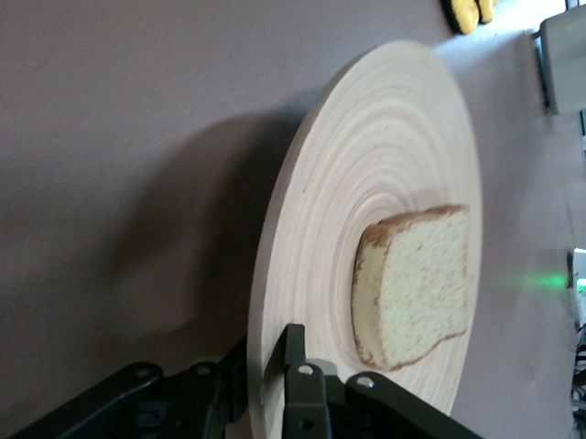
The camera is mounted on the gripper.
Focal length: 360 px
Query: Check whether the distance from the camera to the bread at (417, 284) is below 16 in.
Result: yes
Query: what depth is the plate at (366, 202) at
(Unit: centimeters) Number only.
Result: 21.9
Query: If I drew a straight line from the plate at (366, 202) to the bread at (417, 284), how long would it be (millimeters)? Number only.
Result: 69
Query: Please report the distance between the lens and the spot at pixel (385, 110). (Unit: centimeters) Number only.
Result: 20.7
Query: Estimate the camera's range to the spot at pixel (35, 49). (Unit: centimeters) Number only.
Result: 14.0
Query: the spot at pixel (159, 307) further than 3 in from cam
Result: yes
